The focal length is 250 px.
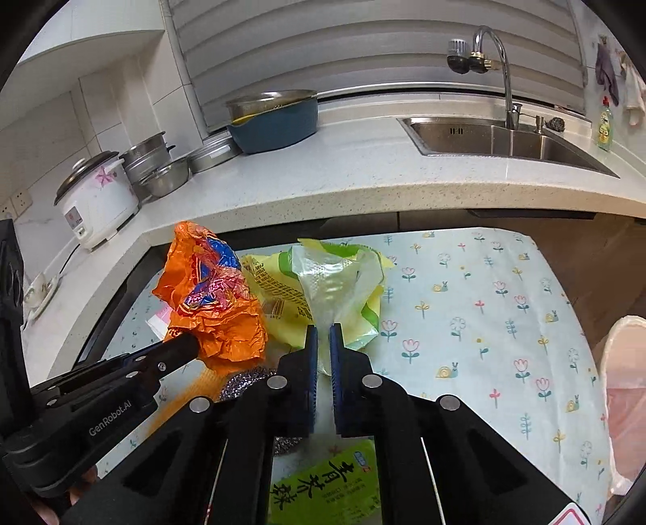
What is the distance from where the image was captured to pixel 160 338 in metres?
0.243

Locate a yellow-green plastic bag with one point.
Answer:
(334, 291)

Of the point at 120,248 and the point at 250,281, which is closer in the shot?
the point at 250,281

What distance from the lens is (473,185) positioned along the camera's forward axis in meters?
0.279

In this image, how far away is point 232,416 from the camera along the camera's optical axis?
6.1 cm

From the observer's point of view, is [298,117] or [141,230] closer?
[141,230]

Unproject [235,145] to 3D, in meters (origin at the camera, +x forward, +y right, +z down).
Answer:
(0.661, -0.273, -0.383)

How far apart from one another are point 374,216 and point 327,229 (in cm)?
7.2

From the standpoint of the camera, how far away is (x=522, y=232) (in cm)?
30.3

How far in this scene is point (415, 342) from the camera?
0.693ft

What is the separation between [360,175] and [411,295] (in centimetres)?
19.5

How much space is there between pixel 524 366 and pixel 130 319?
561 mm

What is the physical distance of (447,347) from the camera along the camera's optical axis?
0.198 metres

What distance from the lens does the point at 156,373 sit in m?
0.100

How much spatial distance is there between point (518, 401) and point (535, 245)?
23.0 cm

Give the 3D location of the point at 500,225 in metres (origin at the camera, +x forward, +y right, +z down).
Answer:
(0.304, 0.263, -0.069)

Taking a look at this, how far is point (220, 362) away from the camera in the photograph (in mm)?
156

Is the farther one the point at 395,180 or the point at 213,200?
the point at 213,200
